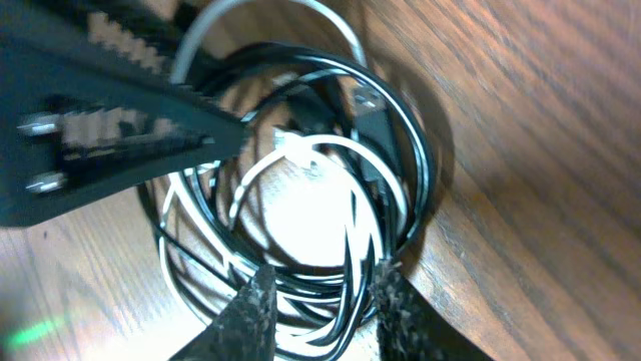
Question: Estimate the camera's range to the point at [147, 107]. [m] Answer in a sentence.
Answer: Measured from the camera, the point at [147, 107] is 0.100 metres away.

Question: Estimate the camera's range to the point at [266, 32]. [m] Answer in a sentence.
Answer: Measured from the camera, the point at [266, 32] is 0.160 metres away.

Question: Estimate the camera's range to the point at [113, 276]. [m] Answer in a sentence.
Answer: Measured from the camera, the point at [113, 276] is 0.227 metres away.

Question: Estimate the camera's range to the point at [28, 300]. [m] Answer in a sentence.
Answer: Measured from the camera, the point at [28, 300] is 0.281 metres away.

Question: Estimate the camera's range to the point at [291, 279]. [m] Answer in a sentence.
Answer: Measured from the camera, the point at [291, 279] is 0.156 metres away.

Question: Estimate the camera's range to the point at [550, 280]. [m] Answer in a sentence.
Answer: Measured from the camera, the point at [550, 280] is 0.116 metres away.

